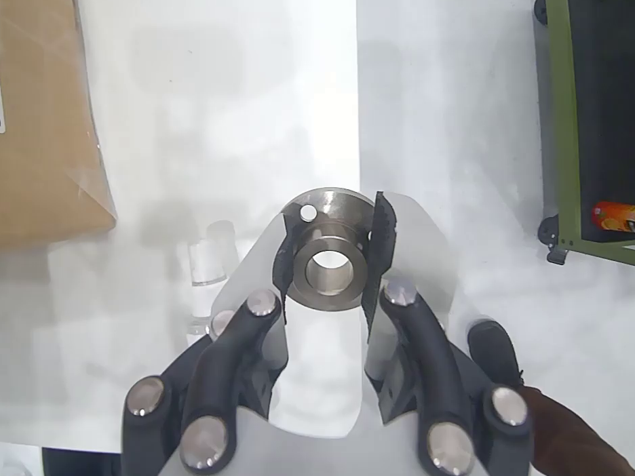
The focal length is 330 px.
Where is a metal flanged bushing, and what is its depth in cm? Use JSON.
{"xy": [336, 218], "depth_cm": 12.8}
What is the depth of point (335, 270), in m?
0.130
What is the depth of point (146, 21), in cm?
20.9
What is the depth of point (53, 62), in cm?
18.3
